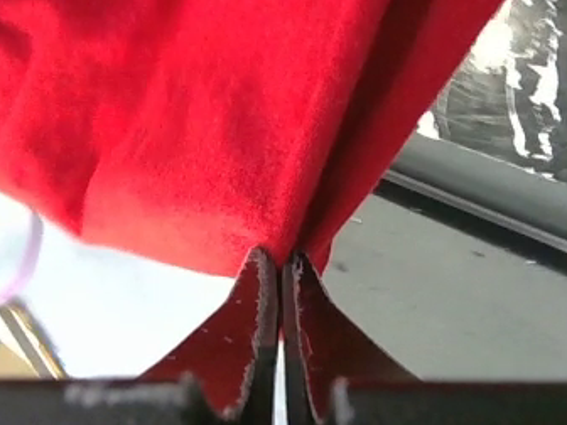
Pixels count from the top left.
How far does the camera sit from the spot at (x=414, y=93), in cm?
17.0 centimetres, roughly.
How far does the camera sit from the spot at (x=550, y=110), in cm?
24.4 centimetres, roughly.
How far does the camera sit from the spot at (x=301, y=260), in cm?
13.3 centimetres, roughly.
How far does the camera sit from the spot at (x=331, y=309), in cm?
10.5 centimetres, roughly.
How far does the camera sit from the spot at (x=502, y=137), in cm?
26.4 centimetres, roughly.
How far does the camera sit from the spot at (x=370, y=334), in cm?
38.8 centimetres, roughly.
